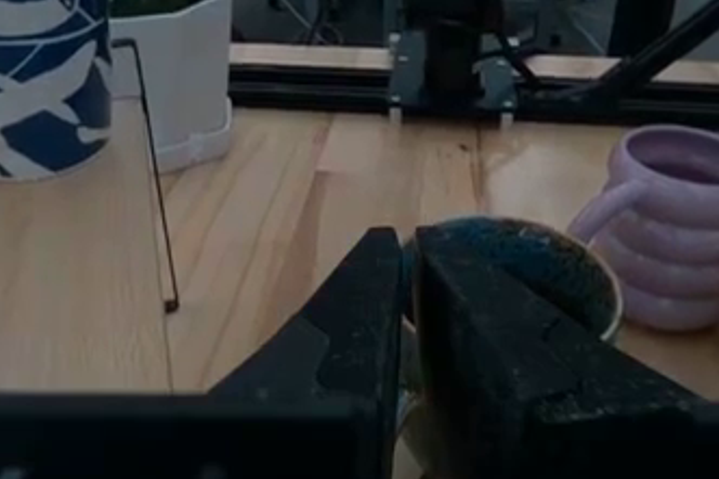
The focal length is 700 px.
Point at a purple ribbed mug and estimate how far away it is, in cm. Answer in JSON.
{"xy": [665, 224], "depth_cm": 38.9}
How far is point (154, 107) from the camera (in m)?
0.574
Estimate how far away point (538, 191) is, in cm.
57.2
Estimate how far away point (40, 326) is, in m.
0.227
